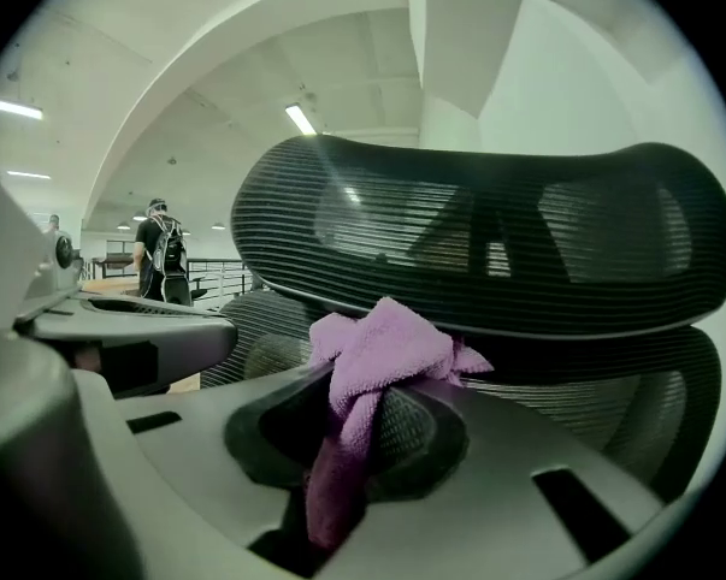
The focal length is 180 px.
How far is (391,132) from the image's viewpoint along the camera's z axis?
77.11 inches

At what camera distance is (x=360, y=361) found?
0.089 m

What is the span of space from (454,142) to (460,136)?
0.348ft

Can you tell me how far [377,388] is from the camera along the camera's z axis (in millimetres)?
86

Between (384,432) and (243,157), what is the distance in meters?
4.517

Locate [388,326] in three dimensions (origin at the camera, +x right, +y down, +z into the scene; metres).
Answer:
(0.013, 0.019, 0.094)

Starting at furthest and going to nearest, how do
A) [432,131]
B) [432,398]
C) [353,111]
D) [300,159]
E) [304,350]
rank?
[353,111], [432,131], [304,350], [300,159], [432,398]

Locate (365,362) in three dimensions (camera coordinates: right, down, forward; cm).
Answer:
(0.1, 3.7, 8.8)

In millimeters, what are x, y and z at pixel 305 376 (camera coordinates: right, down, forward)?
(-28, 43, 83)

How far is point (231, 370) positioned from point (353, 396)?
5.23 inches

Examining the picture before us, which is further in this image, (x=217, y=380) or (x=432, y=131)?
(x=432, y=131)

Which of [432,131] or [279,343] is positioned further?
[432,131]

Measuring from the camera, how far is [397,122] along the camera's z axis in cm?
202.3

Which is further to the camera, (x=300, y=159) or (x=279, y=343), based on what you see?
(x=279, y=343)

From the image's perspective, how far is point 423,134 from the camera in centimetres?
162.8

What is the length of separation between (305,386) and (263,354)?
3.50 inches

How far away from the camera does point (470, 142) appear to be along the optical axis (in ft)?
1.880

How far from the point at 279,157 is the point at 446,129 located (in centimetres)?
133.9

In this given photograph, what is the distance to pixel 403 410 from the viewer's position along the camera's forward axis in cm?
7.4

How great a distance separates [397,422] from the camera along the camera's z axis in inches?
3.04

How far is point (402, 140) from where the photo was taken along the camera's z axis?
2.073 meters

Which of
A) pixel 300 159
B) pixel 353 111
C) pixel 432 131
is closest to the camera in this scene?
pixel 300 159

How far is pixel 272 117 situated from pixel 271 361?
11.378 feet
